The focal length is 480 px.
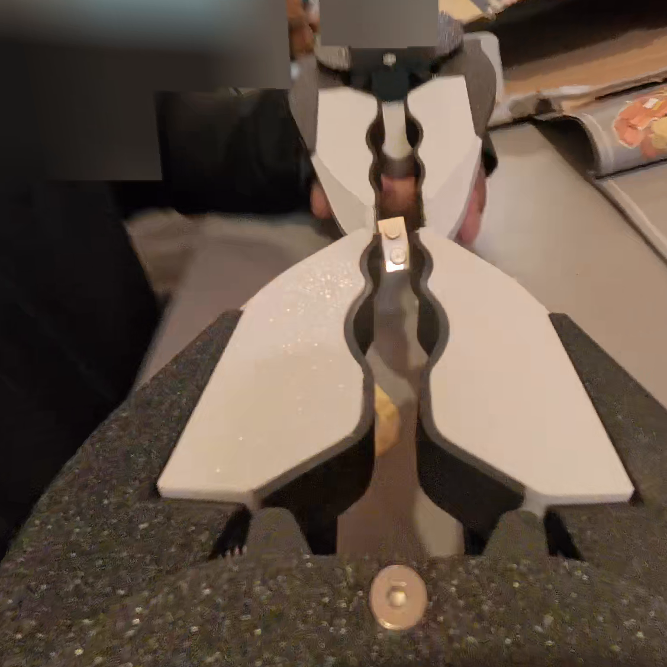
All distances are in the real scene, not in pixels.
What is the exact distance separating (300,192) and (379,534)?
0.865 feet

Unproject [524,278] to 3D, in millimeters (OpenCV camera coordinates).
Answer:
(107, -32, 251)

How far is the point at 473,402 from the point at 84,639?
0.054m

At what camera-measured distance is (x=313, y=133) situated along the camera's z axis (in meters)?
0.193

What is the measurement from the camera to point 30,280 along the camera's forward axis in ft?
0.882

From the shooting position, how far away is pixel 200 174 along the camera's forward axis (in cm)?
39.4

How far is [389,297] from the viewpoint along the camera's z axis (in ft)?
0.915

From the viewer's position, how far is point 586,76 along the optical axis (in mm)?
396

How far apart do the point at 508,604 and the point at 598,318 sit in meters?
0.201

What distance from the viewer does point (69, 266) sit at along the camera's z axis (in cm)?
29.4

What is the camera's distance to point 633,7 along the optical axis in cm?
48.5

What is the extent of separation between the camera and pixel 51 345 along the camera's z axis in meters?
0.271

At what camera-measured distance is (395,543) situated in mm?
185

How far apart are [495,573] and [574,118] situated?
0.321 metres

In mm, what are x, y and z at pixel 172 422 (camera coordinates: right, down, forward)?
(-23, 13, 79)

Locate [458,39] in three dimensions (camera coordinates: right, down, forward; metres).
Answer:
(0.059, -0.139, 0.201)
